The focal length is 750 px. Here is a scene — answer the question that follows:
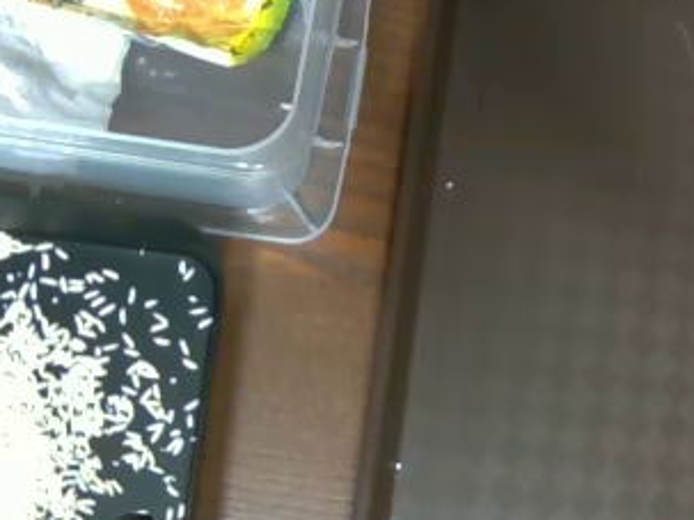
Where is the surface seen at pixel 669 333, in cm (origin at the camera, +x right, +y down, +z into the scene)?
(14.3, 3.2, 31.1)

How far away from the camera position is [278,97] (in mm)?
325

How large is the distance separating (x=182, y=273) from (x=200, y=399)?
51 millimetres

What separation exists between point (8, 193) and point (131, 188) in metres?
0.050

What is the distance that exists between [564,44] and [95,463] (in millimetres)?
266

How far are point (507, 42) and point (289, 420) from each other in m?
0.190

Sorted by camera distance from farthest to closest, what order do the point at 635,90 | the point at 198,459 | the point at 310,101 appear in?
the point at 635,90, the point at 198,459, the point at 310,101

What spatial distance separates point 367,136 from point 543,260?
0.306ft

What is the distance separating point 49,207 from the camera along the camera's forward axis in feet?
1.053

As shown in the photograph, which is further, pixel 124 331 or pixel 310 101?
pixel 124 331

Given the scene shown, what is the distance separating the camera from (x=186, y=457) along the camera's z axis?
1.005ft

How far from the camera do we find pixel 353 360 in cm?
31.3

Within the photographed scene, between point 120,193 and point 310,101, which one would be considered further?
point 120,193

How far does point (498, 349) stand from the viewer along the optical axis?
311 millimetres

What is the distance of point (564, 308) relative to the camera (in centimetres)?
31.4

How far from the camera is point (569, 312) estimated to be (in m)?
0.313

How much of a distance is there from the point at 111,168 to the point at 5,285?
0.070 meters

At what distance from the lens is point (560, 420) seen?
0.306 m

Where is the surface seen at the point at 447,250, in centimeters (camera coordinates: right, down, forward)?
(4.4, -0.4, 31.8)

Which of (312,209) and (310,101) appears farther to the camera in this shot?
(312,209)

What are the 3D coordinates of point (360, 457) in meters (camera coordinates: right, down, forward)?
(0.006, 0.081, 0.307)

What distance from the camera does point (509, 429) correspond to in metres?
0.306

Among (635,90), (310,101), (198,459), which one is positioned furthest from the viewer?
(635,90)
